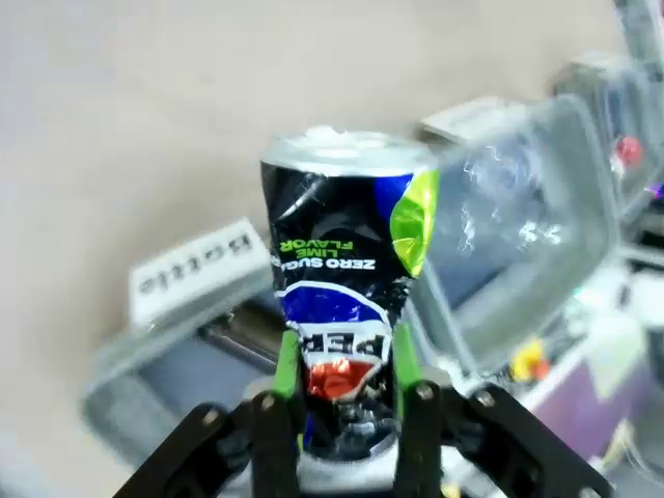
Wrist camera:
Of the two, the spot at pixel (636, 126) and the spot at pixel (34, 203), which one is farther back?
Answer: The spot at pixel (636, 126)
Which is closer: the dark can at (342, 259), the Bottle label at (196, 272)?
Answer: The dark can
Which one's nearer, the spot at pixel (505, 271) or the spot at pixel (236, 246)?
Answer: The spot at pixel (236, 246)
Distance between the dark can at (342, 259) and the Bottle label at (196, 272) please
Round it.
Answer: 19 centimetres
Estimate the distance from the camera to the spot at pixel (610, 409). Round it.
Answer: 79 centimetres
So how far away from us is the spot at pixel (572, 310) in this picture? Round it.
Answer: 74 centimetres
